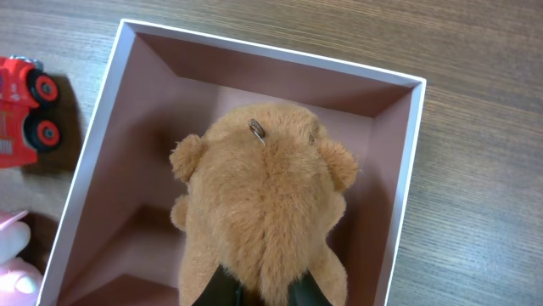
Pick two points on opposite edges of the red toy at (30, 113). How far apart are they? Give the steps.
Real size ≈ 8.9 cm
Edges: (30, 59), (30, 162)
Size in the image = 162 - 59 = 103 px
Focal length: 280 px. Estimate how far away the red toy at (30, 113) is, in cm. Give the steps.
Depth = focal length * real size / size in the image = 280 * 8.9 / 103 = 24.2 cm
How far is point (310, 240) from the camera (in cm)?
7.1
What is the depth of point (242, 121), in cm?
9.9
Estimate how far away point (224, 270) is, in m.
0.070
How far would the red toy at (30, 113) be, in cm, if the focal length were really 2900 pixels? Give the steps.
Depth = focal length * real size / size in the image = 2900 * 8.9 / 103 = 250.6 cm
